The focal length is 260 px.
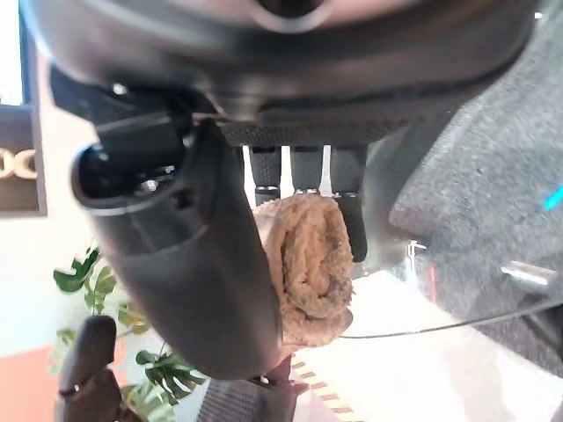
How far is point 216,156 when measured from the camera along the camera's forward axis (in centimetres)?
6.4

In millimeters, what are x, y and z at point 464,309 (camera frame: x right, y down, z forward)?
(396, 196, 571)

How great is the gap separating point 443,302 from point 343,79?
700 millimetres

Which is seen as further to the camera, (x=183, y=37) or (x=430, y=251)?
(x=430, y=251)

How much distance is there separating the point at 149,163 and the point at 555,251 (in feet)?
2.09

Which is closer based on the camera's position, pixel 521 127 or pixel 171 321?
pixel 171 321

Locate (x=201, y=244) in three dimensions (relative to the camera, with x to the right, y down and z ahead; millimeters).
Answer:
(-19, 6, 65)

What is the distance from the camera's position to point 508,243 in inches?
19.78

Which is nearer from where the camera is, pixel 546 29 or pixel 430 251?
pixel 546 29

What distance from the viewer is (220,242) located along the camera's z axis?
6.8 cm

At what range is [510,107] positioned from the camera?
491 mm

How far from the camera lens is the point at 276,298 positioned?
0.10m

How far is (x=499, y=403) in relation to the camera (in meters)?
0.53

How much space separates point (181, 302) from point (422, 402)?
2.734 feet

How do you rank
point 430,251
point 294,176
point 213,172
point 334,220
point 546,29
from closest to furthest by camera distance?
point 213,172
point 334,220
point 294,176
point 546,29
point 430,251

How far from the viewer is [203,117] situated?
61 millimetres

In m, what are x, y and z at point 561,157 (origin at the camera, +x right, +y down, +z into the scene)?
(0.472, -0.101, 0.439)

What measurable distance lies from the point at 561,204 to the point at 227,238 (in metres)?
0.61

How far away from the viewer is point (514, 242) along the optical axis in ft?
1.62

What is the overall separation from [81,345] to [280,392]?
0.13m

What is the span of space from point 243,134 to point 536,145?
23.88 inches

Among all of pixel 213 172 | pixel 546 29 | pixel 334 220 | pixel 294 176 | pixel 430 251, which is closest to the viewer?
pixel 213 172

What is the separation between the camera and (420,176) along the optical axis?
0.63m
